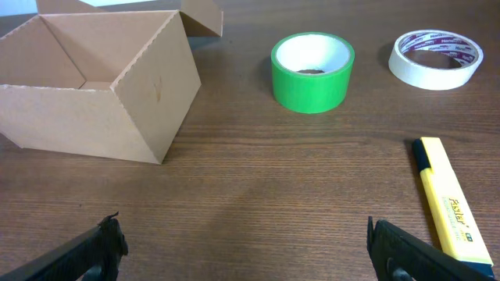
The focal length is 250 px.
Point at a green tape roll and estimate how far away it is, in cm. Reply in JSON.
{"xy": [313, 51], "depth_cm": 31.8}
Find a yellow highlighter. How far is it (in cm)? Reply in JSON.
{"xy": [461, 239], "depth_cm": 17.7}
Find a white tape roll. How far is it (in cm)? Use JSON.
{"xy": [430, 78], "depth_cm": 28.2}
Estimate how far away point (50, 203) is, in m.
0.255
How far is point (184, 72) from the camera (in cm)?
29.8
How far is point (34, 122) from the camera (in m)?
0.251
